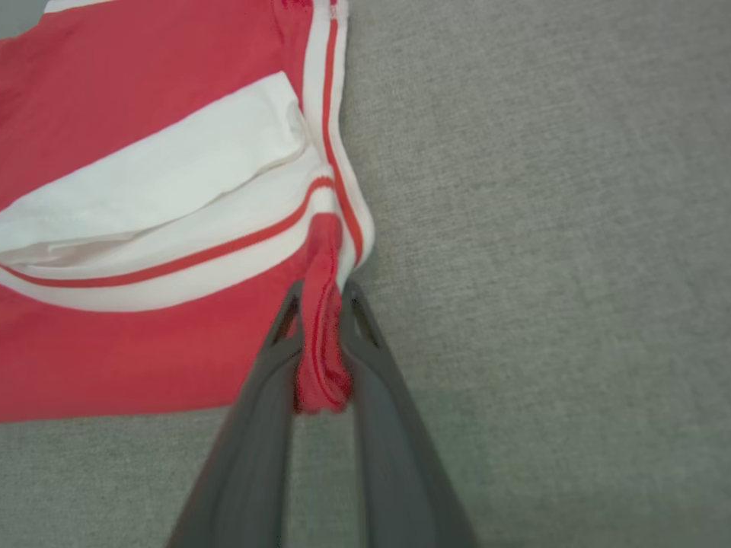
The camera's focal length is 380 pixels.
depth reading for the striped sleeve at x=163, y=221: 126 mm
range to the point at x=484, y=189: 130 mm
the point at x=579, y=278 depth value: 119 mm
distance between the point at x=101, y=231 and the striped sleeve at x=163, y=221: 22 mm
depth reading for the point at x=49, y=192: 127 mm
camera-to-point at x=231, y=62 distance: 157 mm
